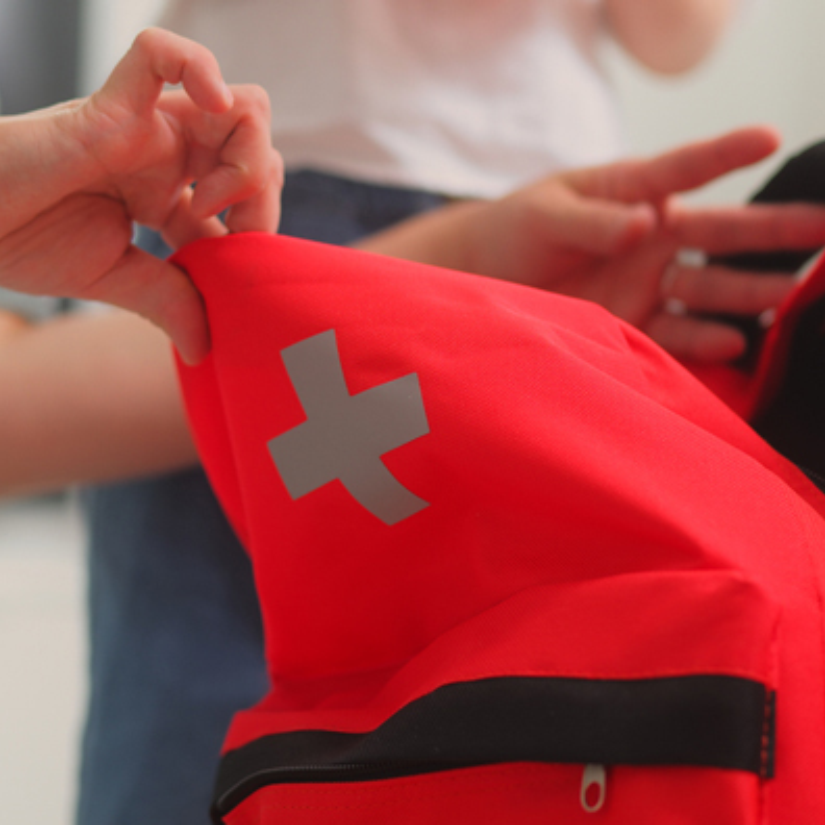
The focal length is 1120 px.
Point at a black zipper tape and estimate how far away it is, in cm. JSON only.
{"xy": [528, 734], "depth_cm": 46.1}
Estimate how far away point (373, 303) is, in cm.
52.4
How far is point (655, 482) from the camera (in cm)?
47.0
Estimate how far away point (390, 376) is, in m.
0.514
